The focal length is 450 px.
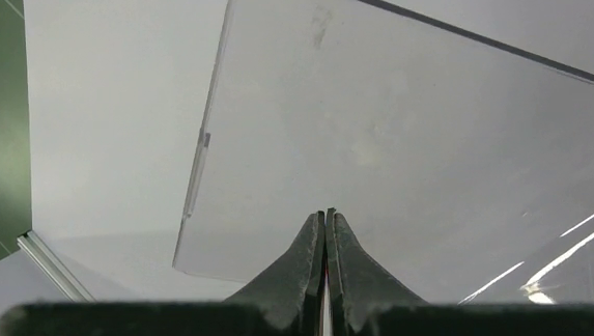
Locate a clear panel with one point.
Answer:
(432, 149)

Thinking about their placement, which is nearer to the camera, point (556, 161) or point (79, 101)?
point (556, 161)

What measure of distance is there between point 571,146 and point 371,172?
0.136 metres

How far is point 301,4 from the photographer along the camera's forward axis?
32.8 centimetres

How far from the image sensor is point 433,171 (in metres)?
0.305

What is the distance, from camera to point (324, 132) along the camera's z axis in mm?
352

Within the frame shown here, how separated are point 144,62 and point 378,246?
31.0cm

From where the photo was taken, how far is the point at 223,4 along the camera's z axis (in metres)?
0.382

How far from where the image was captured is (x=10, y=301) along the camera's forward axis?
0.886m

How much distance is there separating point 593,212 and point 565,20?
11.5cm

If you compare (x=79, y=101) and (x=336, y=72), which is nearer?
(x=336, y=72)

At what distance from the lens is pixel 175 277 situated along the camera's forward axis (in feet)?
2.134

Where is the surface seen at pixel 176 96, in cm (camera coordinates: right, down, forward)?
(-12.3, -7.3, 47.3)

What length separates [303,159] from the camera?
37.7cm

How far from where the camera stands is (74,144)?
2.166 ft

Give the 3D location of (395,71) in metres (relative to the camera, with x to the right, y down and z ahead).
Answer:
(0.067, -0.065, 0.299)

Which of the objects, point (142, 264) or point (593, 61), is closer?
point (593, 61)

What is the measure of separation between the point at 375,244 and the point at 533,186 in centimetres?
12.8
